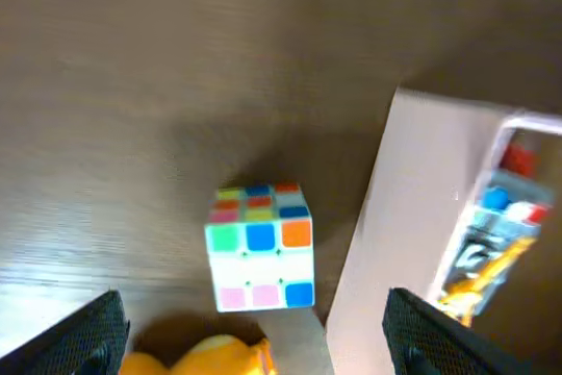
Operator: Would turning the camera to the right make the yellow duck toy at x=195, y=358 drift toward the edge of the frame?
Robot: yes
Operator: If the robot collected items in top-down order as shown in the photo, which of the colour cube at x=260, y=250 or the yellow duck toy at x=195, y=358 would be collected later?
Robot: the yellow duck toy
